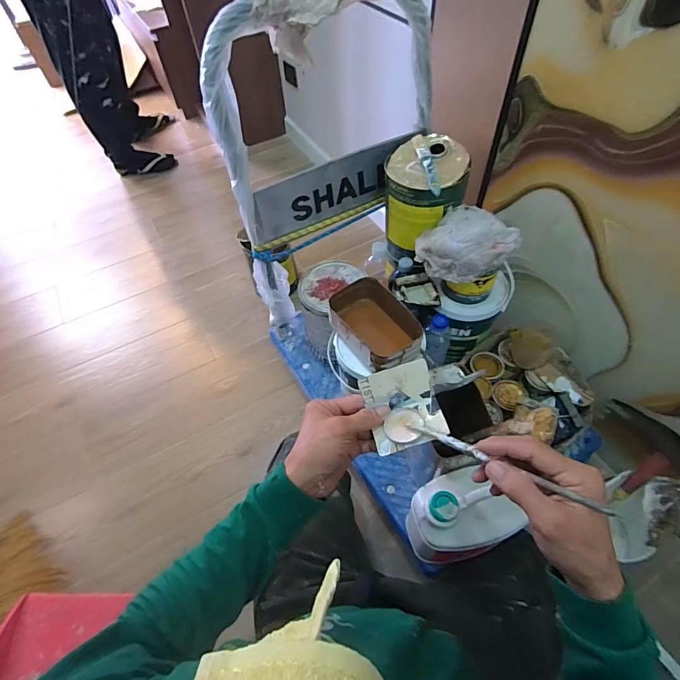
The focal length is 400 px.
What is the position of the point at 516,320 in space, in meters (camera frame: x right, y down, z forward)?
(0.422, -0.046, 0.953)

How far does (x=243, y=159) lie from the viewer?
0.667 m

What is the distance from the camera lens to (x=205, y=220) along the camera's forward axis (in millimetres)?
1697

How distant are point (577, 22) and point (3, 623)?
4.634 ft

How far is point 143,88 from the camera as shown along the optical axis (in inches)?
80.00

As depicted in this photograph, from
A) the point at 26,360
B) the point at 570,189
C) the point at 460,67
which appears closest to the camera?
the point at 570,189

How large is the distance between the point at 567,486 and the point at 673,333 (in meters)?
0.540

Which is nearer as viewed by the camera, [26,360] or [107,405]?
[107,405]

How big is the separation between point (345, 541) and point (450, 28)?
0.993m

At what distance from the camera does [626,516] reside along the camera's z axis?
0.796 m

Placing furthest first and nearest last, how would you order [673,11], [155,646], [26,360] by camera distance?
[26,360]
[673,11]
[155,646]

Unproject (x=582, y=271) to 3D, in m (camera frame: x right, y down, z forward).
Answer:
(0.468, -0.132, 0.770)

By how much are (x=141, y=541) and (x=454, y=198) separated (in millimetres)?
1007

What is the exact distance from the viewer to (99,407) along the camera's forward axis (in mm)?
1075

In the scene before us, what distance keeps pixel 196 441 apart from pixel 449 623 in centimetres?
74.2

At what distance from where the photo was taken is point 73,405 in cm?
108.4

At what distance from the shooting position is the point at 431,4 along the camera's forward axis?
2.777ft

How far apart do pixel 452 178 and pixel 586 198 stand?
23.5 centimetres

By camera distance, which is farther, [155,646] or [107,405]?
[107,405]

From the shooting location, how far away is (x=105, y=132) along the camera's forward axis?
151.9cm

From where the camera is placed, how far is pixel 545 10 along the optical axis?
62.7cm

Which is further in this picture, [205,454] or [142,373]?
[142,373]

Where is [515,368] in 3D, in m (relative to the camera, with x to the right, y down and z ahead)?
(0.380, 0.062, 0.864)
